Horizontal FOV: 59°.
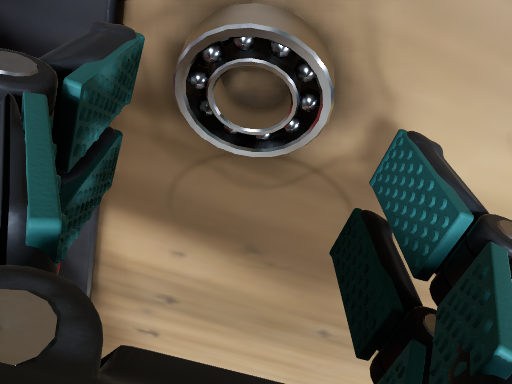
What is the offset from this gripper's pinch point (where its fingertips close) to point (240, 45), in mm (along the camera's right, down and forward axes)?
(-3, -47, 29)

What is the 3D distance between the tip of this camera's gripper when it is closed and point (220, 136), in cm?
6.5

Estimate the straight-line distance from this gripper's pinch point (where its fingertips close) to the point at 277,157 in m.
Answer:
0.087

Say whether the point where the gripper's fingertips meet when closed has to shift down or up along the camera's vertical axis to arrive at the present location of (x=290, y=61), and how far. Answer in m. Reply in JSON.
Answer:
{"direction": "up", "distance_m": 0.044}

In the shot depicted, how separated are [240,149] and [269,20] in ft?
0.189

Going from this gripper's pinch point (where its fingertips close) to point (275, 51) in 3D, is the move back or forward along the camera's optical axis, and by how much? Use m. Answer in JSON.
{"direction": "forward", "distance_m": 0.029}

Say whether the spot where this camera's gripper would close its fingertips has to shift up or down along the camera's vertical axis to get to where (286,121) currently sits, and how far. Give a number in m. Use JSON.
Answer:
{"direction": "up", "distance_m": 0.023}

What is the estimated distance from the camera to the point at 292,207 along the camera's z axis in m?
0.241

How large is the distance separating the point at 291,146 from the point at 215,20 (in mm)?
58

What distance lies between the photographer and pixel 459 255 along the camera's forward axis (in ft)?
0.319

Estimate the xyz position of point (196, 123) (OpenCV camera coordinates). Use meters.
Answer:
(-0.024, -0.028, 0.184)

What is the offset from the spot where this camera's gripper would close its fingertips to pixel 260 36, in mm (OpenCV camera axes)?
(4, -48, 21)

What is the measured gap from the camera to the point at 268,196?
23.7 cm

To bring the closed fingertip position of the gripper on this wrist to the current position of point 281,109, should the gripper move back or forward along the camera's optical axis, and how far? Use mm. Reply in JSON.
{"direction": "forward", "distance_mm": 55}

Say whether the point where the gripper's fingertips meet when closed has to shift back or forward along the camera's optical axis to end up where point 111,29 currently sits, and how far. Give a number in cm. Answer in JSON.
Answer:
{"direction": "back", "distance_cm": 1.8}

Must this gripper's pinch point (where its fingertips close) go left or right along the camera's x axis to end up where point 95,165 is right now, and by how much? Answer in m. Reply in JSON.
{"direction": "left", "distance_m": 0.039}

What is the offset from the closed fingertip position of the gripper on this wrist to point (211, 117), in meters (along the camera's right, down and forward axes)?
(-0.017, -0.028, 0.063)

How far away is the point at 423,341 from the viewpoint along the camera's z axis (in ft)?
0.338

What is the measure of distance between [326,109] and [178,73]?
2.24 inches

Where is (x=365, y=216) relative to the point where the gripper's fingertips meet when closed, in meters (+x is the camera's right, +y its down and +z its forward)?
(0.037, 0.012, 0.014)
